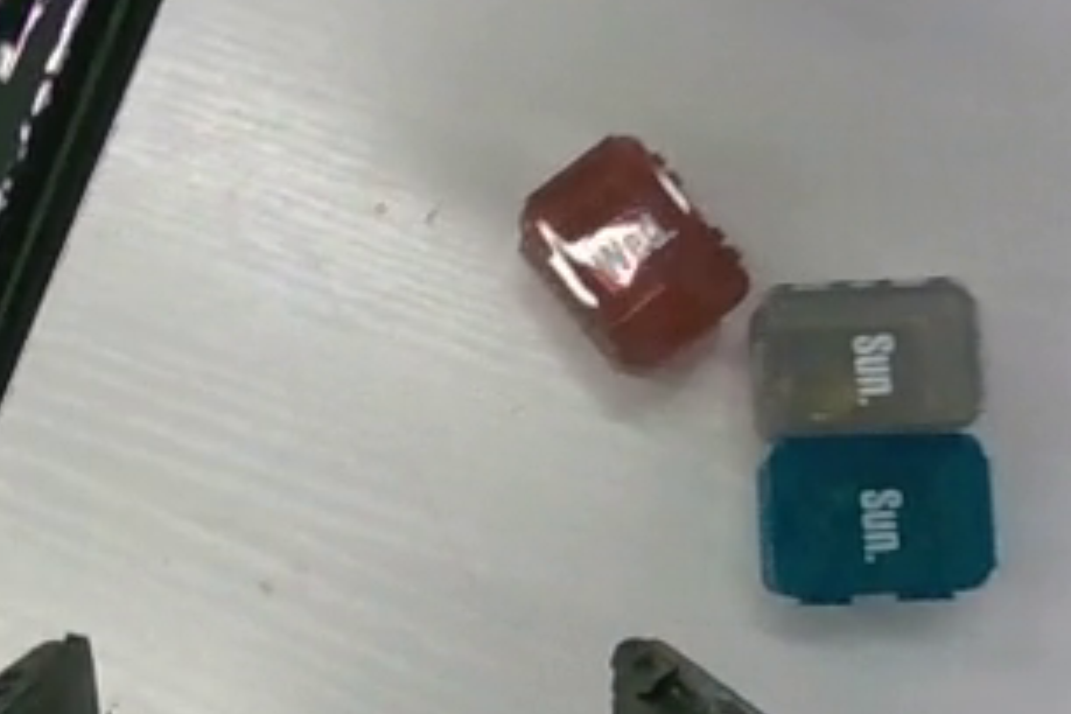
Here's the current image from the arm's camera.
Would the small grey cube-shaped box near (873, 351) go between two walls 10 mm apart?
No.

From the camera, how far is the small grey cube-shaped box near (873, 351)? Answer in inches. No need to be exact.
Maybe 10 in.

